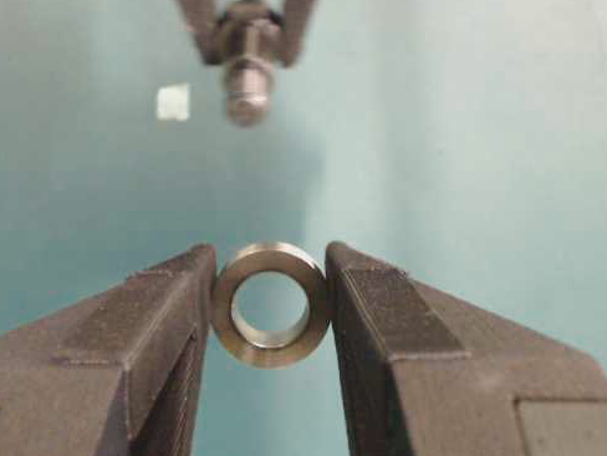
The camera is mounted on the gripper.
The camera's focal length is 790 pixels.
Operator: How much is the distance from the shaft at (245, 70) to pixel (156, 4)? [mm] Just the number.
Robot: 162
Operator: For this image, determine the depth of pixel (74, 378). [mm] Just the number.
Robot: 77
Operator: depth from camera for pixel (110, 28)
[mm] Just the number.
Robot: 289
